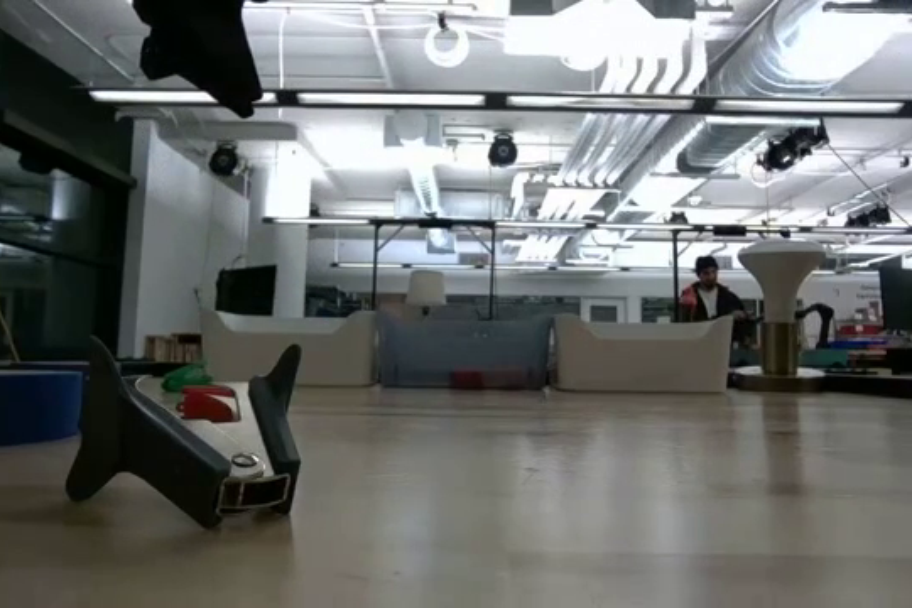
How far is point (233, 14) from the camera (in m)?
0.394
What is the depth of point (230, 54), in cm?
39.5
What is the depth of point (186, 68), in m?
0.421
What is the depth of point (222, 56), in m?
0.392
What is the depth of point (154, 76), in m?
0.460
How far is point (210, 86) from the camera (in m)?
0.425
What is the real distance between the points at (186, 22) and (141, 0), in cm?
6.0
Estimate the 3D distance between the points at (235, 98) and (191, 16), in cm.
6.7
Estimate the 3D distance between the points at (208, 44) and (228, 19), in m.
0.028
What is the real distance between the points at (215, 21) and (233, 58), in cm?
2.7
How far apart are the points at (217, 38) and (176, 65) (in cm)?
5.8
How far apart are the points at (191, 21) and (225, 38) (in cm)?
2.4
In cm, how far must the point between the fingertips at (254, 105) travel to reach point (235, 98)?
1.9
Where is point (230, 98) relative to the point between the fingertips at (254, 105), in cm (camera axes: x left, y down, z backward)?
2.0, -0.7, -0.4
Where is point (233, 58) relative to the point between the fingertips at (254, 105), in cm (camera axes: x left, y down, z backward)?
0.3, -2.4, 2.9
